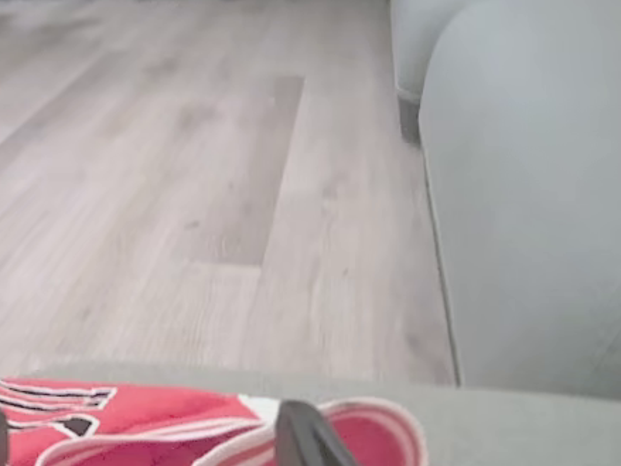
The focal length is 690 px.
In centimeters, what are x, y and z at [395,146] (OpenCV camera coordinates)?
(18.7, -19.4, 178.5)

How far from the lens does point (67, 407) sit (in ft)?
0.66

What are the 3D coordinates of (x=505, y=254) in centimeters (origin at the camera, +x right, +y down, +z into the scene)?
(17.8, 2.4, 71.8)

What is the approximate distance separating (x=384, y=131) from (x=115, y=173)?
2.261 feet

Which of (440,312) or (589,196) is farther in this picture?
(440,312)

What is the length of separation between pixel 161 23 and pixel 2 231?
1.96m

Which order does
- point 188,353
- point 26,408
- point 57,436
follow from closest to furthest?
point 57,436
point 26,408
point 188,353

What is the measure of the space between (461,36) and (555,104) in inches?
20.21

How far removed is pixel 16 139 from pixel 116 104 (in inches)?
14.33

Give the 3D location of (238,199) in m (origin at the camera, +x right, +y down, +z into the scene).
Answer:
(-0.148, -0.070, 1.464)

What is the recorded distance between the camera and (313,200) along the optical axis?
148.0 cm

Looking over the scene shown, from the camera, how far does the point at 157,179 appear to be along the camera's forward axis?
1.54 metres

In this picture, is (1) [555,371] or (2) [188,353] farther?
(2) [188,353]

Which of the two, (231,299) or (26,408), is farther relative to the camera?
(231,299)

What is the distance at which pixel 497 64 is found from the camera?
1.11 meters

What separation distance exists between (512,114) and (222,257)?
1.737ft

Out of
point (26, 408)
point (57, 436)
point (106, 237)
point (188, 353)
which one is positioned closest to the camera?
point (57, 436)

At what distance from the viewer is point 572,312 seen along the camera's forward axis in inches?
23.21

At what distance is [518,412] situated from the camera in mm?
357

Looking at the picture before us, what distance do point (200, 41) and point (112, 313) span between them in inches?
73.07

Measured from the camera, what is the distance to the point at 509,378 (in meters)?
0.62

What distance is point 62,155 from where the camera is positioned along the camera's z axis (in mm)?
1647

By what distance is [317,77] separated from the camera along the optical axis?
7.544 ft
